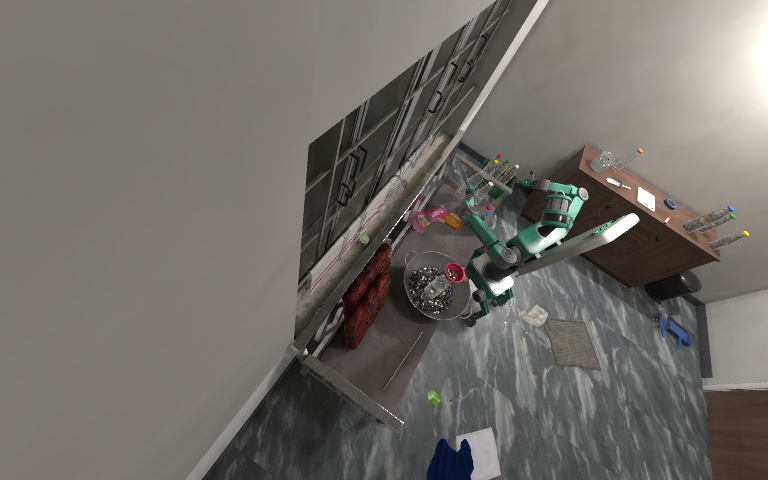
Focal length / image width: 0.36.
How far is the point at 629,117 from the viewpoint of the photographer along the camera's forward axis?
8.152 feet

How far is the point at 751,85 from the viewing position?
2.023m

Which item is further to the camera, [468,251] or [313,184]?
[468,251]

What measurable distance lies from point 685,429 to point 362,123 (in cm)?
373.5

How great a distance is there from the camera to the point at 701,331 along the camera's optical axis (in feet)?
10.204

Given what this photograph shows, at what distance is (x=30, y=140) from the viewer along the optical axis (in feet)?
0.386

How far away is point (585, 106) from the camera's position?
8.500 feet

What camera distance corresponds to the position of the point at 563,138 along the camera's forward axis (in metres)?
2.857

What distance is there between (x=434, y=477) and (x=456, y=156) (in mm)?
2295

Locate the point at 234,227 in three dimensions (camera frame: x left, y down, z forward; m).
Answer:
(0.148, -0.012, 0.292)

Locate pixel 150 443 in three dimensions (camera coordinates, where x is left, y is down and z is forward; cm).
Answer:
(37.3, 32.5, 47.0)

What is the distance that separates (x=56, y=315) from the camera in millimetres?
177

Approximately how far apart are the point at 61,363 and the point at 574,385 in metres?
3.091

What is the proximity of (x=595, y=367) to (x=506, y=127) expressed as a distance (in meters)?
2.410

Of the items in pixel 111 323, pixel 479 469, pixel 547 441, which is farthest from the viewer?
pixel 547 441

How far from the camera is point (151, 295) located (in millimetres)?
244

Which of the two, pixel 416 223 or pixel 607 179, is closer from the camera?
pixel 416 223

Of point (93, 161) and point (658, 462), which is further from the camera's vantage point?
point (658, 462)

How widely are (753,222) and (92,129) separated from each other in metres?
4.096

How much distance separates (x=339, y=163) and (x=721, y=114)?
305.7 centimetres

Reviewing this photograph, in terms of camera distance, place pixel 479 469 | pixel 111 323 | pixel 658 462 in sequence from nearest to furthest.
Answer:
pixel 111 323
pixel 479 469
pixel 658 462

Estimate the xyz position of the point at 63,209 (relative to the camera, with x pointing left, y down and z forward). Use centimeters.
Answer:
(15.7, -1.5, 14.4)

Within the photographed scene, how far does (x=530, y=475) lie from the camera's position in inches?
79.93
